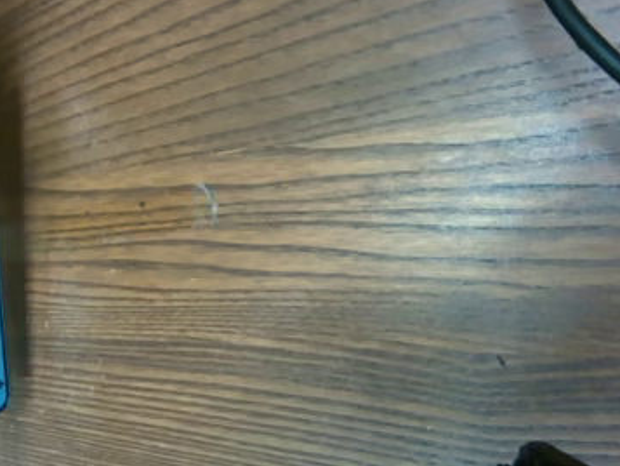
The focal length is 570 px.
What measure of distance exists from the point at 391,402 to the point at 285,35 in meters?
0.13

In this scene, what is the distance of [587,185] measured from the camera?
172 mm

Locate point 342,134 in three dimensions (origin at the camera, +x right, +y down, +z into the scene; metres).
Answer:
(0.011, -0.033, 0.198)

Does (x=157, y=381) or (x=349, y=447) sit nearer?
(x=349, y=447)

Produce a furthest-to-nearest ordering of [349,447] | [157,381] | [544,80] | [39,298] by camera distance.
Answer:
[39,298] → [157,381] → [349,447] → [544,80]

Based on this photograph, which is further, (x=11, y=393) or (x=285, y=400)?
(x=11, y=393)

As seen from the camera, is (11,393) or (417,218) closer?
(417,218)

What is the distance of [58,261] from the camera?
0.25m

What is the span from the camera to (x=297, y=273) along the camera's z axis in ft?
0.67

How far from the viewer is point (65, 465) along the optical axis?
24.8 centimetres

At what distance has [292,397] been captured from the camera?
20.6 centimetres

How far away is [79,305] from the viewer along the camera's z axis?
243 mm

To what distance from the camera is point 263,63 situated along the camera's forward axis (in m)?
0.21

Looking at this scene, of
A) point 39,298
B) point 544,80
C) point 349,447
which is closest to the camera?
point 544,80

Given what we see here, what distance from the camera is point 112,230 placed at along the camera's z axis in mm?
235

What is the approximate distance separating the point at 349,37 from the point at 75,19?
0.415ft

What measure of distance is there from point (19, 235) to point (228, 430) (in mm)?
137

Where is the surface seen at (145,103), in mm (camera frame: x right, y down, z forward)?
(-68, -53, 228)

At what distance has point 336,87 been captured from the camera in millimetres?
199

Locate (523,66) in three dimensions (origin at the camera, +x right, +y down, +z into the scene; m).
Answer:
(0.062, -0.049, 0.178)

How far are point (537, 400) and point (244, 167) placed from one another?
0.409ft

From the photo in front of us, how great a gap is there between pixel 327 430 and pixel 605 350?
92 mm

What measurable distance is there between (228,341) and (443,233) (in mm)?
90
